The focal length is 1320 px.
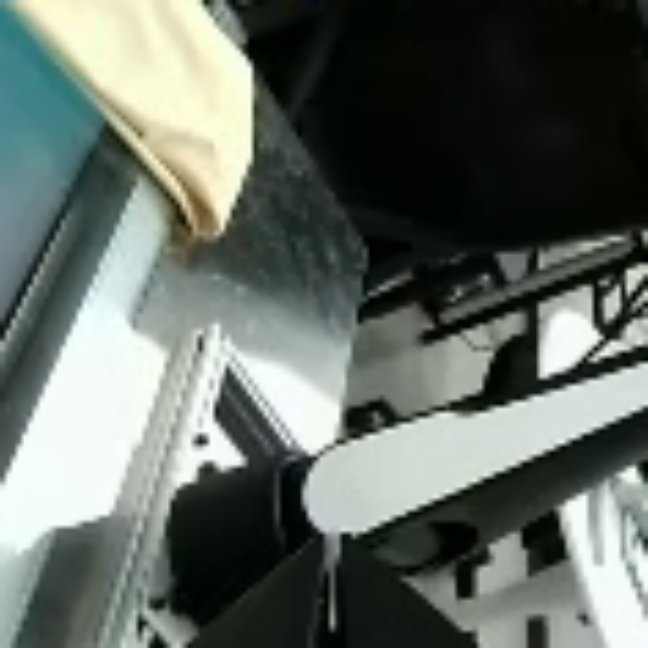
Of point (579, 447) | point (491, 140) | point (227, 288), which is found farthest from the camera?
point (491, 140)

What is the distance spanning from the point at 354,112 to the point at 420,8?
0.168 metres

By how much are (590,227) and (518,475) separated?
3.485 feet

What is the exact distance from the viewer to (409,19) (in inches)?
63.04

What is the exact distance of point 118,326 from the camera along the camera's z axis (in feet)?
2.602

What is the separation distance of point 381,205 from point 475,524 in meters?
1.114

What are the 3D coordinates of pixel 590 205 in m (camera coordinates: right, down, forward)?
(0.331, -0.147, 1.647)

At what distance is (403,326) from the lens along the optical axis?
3.322 metres

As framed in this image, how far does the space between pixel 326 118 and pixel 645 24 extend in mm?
425

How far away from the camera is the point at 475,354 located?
374.8cm

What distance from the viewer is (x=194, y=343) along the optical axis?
873 millimetres

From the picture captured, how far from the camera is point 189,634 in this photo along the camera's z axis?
0.710 m

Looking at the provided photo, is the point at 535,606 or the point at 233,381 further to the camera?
the point at 535,606

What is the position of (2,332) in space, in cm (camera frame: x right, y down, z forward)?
(-17.5, 0.5, 72.2)

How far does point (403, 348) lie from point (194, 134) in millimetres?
2371

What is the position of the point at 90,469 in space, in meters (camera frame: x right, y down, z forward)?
(-0.130, 0.081, 0.735)

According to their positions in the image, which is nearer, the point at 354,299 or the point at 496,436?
the point at 496,436

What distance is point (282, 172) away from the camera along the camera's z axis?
112.5cm

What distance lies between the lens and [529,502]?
0.672 meters

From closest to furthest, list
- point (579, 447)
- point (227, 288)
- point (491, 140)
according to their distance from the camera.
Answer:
point (579, 447) < point (227, 288) < point (491, 140)

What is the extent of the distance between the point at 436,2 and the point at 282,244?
61.7 cm

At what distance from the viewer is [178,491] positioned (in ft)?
2.457
